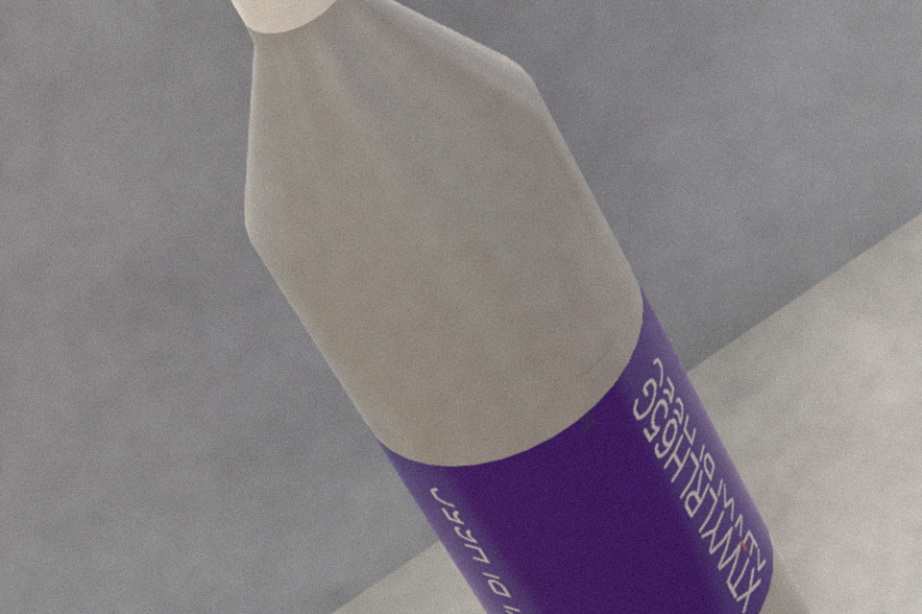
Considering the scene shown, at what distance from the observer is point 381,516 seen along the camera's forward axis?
3.466 ft

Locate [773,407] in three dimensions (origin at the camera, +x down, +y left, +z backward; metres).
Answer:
(0.034, -0.106, -1.053)

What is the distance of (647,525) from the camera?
0.893 metres

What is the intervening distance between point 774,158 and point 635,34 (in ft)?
0.265

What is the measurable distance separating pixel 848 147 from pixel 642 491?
21.8cm

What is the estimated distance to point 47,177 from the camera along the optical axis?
0.931 m

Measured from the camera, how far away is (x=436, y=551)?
1070 millimetres

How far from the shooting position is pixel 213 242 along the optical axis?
969 millimetres

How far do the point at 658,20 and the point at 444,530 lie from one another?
0.640ft

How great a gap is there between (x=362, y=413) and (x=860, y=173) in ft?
0.862

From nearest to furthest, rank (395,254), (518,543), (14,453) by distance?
(395,254) < (518,543) < (14,453)

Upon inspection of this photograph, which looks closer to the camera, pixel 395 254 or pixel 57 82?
pixel 395 254

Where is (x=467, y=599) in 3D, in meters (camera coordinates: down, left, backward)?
(0.098, -0.002, -1.049)

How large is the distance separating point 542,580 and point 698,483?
0.054m

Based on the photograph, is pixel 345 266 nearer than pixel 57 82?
Yes

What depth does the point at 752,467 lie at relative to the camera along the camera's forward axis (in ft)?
3.407

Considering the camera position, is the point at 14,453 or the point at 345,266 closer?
the point at 345,266

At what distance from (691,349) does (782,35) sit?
120 millimetres

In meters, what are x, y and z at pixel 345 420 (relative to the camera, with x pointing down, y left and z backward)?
(0.038, 0.038, -1.028)

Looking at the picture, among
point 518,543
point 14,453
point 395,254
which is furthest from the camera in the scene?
point 14,453

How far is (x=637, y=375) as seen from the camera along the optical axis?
87.2cm

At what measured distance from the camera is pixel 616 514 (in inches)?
34.82

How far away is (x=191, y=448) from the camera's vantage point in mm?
1007
